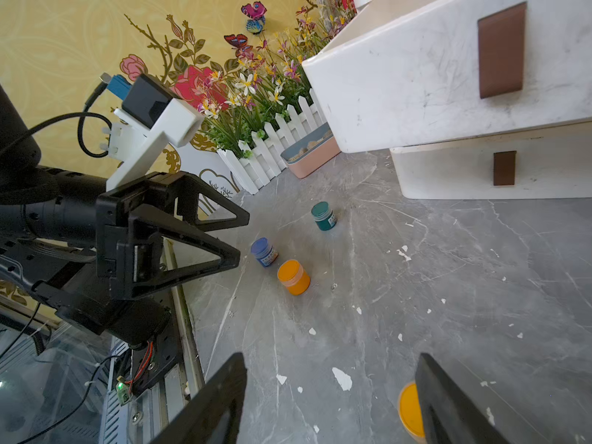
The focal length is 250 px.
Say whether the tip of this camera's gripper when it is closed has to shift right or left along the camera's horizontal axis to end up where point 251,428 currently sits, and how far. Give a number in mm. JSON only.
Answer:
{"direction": "left", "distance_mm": 54}

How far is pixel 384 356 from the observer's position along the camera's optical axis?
0.230 meters

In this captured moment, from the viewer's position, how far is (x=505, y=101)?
0.445ft

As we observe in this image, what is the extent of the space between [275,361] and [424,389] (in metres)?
0.233

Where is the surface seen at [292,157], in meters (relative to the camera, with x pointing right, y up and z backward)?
(-0.004, 0.141, -0.594)

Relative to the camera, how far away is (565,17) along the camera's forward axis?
10.3 cm

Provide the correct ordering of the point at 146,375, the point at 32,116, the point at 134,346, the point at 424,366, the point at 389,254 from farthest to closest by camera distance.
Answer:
the point at 32,116
the point at 134,346
the point at 146,375
the point at 389,254
the point at 424,366

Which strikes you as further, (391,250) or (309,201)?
(309,201)

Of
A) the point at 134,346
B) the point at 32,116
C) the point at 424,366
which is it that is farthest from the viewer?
the point at 32,116

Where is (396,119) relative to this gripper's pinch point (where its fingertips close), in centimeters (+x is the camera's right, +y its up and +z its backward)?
(6.4, 12.3, -8.6)

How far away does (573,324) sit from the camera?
175 millimetres

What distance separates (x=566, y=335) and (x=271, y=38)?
2.498 ft

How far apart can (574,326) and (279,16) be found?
2.569ft

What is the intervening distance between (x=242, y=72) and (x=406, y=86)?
541 millimetres

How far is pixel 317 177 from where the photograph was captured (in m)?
0.542

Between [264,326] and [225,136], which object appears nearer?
[264,326]

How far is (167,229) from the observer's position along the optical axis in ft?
0.672

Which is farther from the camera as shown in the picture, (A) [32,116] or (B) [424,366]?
(A) [32,116]

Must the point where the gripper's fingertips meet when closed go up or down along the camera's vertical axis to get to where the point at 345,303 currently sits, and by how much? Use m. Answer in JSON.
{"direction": "down", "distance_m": 0.039}

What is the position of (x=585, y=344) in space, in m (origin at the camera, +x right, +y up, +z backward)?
(0.221, -0.088, -0.164)

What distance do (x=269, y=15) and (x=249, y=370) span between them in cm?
72.7

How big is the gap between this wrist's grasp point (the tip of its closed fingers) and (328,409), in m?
0.170

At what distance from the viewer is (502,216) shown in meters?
0.271

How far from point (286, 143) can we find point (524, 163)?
489 mm

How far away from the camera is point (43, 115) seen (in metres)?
0.546

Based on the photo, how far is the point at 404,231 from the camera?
12.75 inches

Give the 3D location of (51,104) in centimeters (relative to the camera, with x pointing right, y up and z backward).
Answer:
(-46.6, 21.1, -54.5)
